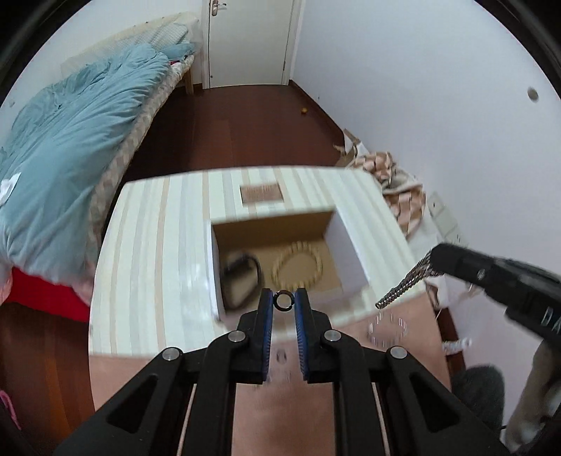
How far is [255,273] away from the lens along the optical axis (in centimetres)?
30.2

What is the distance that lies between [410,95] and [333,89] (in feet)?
2.50

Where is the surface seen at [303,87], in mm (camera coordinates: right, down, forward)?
(211, -1464, 1717)

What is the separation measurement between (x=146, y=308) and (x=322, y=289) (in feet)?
0.84

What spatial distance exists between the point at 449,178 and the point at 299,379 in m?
0.84

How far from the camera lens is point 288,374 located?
0.764ft

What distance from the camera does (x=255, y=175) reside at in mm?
415

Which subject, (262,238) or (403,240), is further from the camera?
(403,240)

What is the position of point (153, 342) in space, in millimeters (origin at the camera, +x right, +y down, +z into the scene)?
(-174, 140, 228)

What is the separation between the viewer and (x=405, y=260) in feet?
1.14

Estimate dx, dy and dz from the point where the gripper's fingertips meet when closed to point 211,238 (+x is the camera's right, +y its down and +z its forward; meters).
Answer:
(-0.083, -0.034, 0.113)

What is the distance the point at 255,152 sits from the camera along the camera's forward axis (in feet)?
3.86

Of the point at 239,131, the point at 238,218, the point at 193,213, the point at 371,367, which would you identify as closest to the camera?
the point at 371,367

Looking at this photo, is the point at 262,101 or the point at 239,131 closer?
the point at 239,131

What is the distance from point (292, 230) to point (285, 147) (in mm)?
1070

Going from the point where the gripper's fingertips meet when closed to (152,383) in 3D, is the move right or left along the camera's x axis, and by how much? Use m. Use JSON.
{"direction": "left", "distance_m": 0.046}

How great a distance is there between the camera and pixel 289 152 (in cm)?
121.4

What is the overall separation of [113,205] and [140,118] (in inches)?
14.01

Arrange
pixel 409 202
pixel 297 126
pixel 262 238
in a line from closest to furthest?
pixel 262 238 < pixel 409 202 < pixel 297 126

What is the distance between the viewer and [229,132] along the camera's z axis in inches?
50.49

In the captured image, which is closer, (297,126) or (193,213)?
(193,213)

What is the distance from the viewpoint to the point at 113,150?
0.39 metres

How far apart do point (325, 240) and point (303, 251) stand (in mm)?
41

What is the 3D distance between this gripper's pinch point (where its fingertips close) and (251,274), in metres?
0.18

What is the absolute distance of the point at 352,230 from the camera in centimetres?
36.8

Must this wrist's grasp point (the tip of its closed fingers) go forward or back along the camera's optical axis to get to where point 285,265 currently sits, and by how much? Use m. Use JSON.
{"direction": "forward", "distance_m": 0.184}

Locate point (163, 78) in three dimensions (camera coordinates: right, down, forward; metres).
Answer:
(-0.589, -0.789, 0.723)
